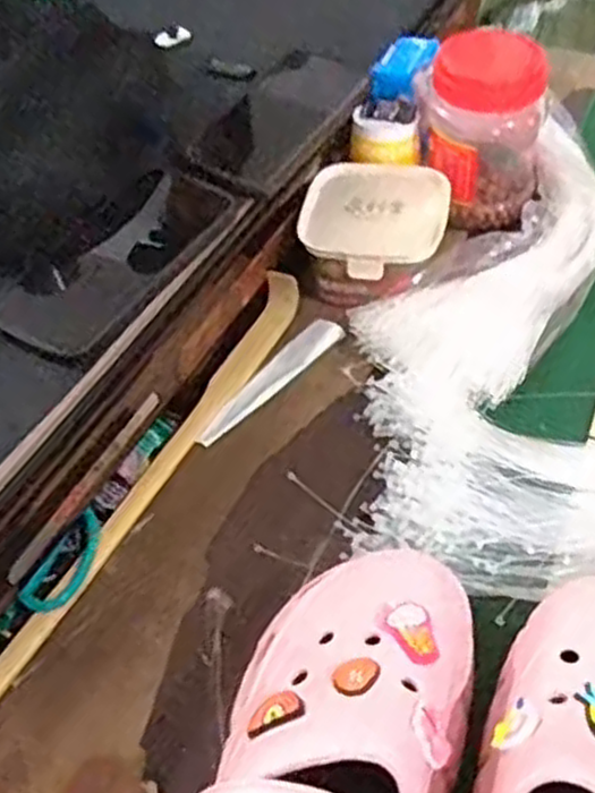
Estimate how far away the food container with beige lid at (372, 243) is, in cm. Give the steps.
Endpoints: (295, 232), (445, 232)
Real size ≈ 11.7 cm
Size in pixels = 445 - 295 = 150 px
Focal length ≈ 850 px
Depth = focal length * real size / size in pixels = 850 * 11.7 / 150 = 66.3 cm
